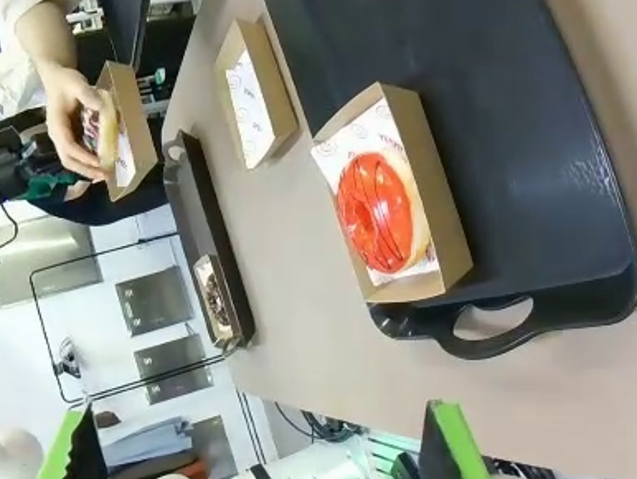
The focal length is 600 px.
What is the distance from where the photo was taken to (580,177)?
0.986ft

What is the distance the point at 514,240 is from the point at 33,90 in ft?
7.599

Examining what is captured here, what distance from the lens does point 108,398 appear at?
4.217m

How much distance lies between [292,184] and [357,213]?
22.3 cm

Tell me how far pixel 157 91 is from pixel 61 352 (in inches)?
88.04

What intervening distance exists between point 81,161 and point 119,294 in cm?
391.0

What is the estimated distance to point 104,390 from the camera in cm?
420.5

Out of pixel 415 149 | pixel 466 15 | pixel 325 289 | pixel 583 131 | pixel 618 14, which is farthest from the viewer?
pixel 325 289

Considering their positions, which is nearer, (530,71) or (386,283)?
(530,71)

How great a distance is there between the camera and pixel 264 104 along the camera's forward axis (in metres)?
0.597

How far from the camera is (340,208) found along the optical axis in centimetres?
47.7

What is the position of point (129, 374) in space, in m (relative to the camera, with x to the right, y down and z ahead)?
(-1.416, 1.021, 4.285)

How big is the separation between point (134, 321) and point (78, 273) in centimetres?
56.6

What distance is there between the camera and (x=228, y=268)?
962 mm

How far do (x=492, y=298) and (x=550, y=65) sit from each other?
6.38 inches

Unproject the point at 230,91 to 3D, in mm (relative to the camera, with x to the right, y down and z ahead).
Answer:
(-109, -187, 735)

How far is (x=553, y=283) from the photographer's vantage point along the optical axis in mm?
338

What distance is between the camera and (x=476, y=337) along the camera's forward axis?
0.408 metres

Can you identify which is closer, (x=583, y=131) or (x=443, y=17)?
(x=583, y=131)

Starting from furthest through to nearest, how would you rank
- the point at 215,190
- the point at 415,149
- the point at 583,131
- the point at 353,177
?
the point at 215,190
the point at 353,177
the point at 415,149
the point at 583,131

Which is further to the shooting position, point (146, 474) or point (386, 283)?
point (146, 474)

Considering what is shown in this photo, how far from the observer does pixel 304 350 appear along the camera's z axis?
78.1 cm

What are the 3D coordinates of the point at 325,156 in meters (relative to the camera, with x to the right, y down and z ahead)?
(0.007, -0.068, 0.489)
